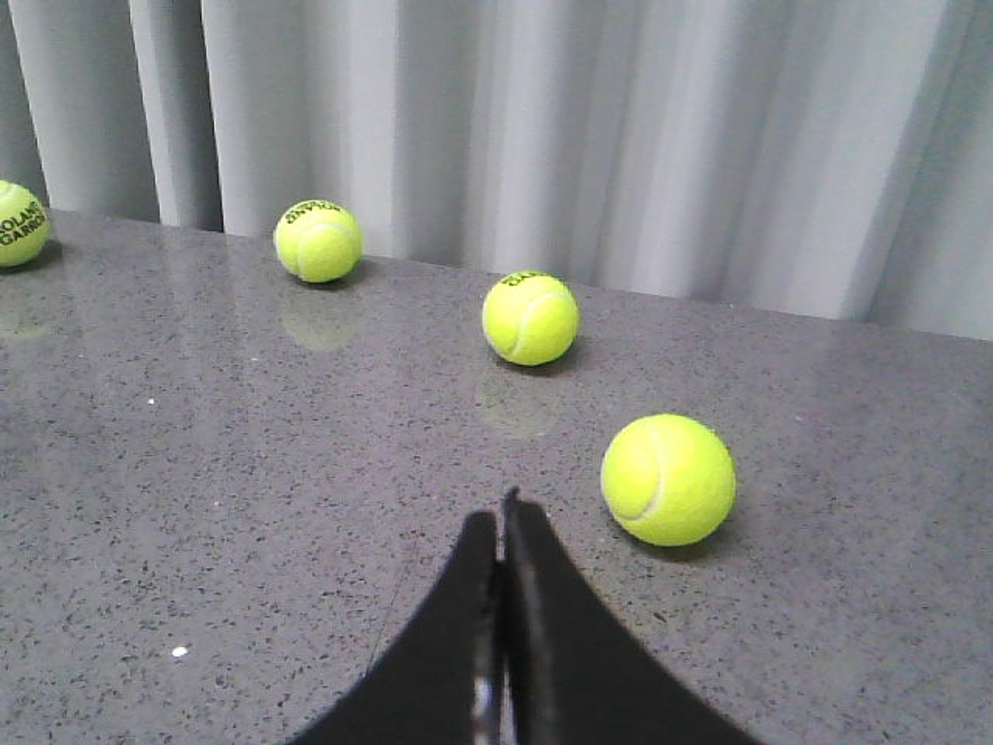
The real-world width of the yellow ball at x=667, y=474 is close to 0.066 meters.
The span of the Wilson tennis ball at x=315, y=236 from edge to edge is 0.069 meters.
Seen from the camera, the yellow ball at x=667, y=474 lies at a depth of 0.369 meters.
